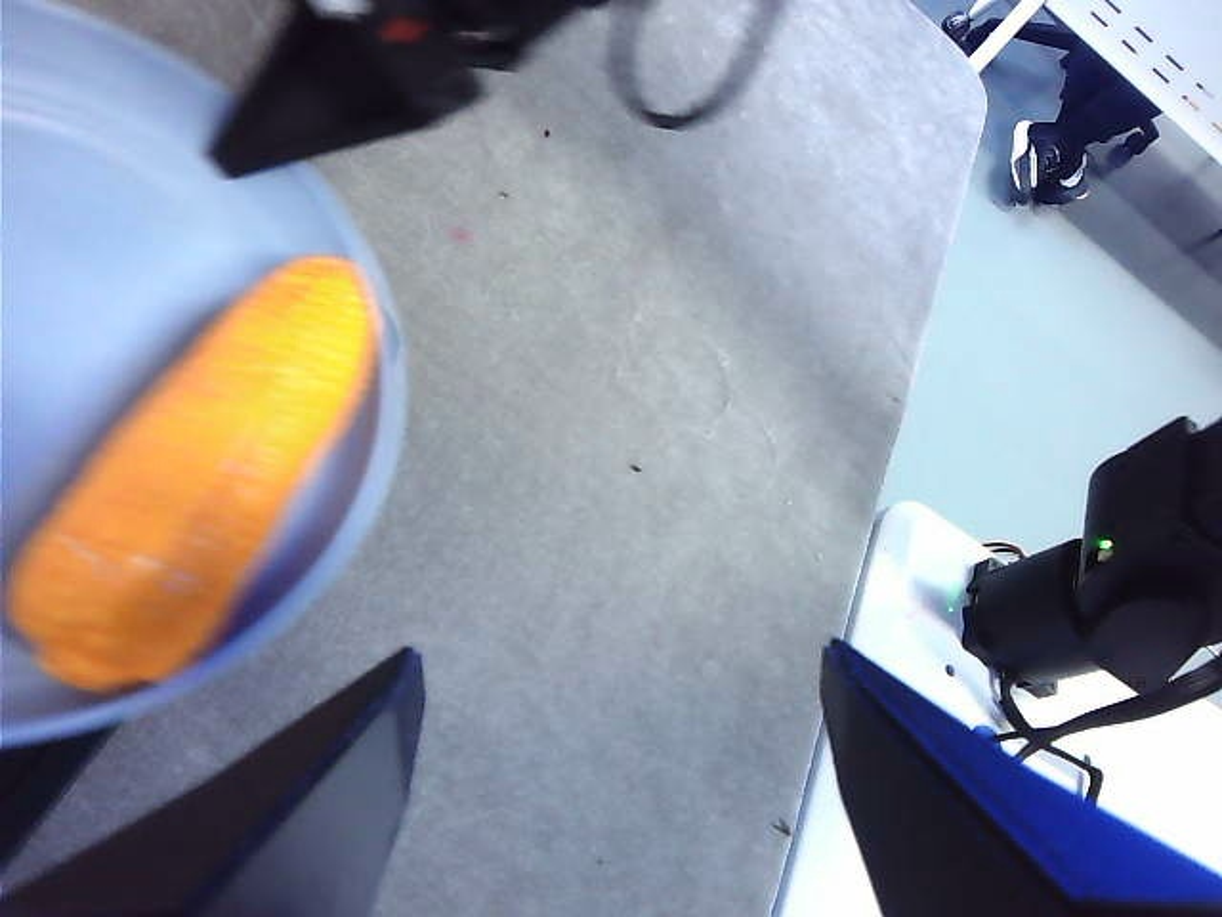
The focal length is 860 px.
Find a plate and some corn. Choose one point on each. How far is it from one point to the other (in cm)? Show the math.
Plate: at (115, 230), depth ≈ 29.9 cm
Corn: at (191, 507), depth ≈ 24.8 cm
Gap across the image ≈ 10.5 cm
Depth gap = 29.9 - 24.8 = 5.1 cm
Total distance = sqrt(gap across the image^2 + depth gap^2) = sqrt(10.5^2 + 5.1^2) = 11.7 cm
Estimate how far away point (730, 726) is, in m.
0.36
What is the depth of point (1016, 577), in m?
0.41
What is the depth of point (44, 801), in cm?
24.4
